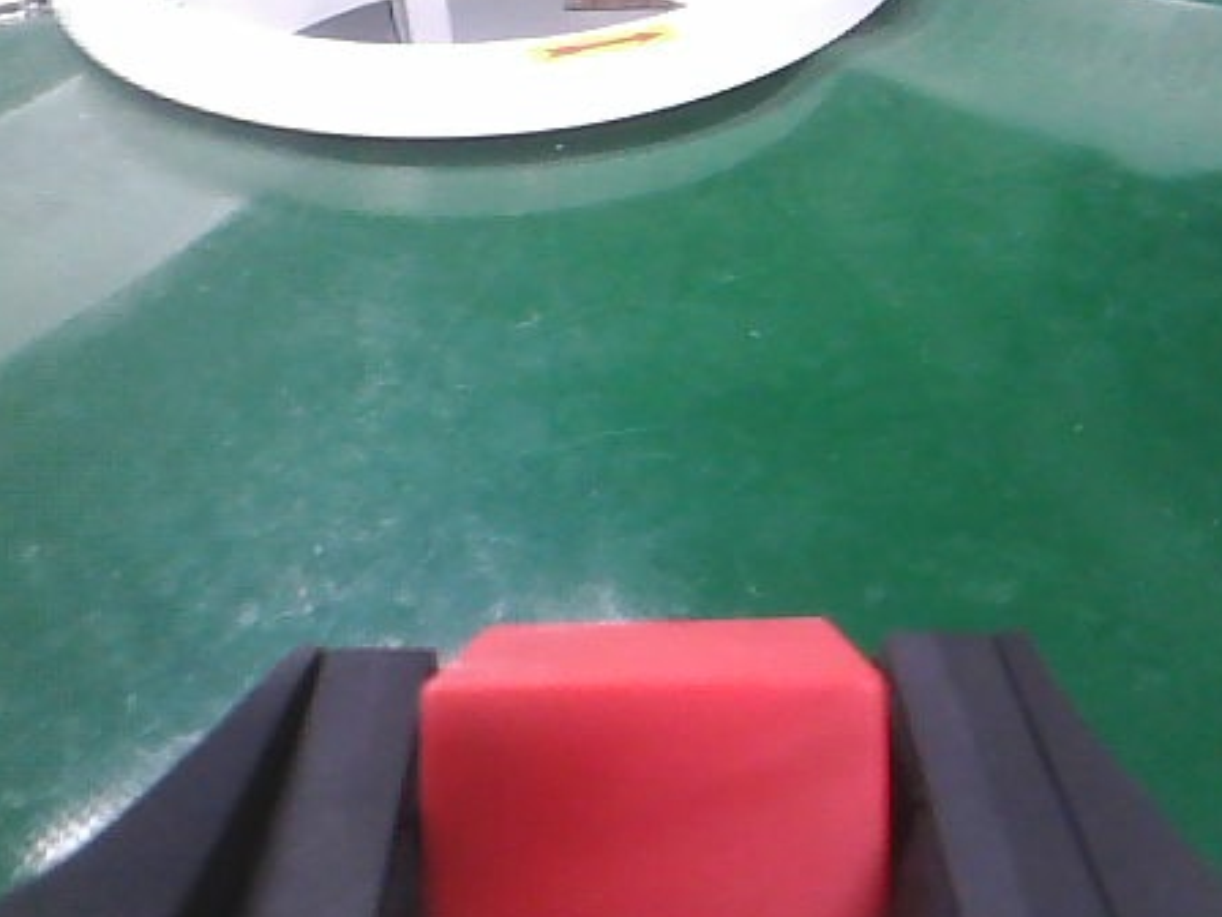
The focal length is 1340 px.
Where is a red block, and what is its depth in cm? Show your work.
Pixel: (656, 798)
Edge pixels: (425, 870), (883, 861)
Apparent size = √((883 − 425)² + (870 − 861)²) = 458 px
Physical size ≈ 3.4 cm
Depth = focal length × physical size ÷ apparent size = 1340 × 3.4 ÷ 458 = 9.9 cm
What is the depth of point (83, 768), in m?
0.43
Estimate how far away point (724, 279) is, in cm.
60.5
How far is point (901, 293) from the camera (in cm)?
59.4
